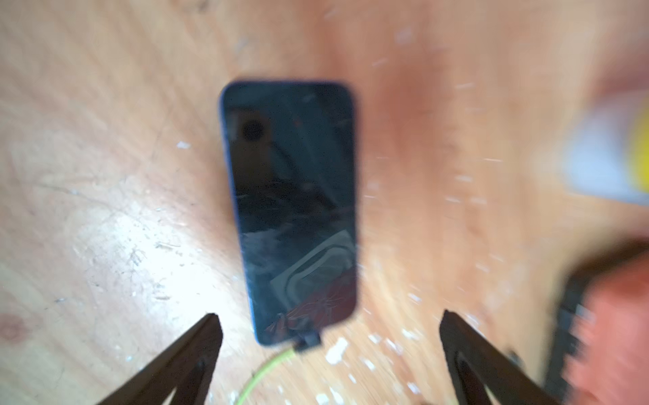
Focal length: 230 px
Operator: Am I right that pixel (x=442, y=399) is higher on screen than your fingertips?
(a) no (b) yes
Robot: a
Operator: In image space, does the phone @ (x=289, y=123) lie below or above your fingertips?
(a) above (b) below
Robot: a
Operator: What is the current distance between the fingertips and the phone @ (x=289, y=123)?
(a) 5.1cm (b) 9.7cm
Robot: b
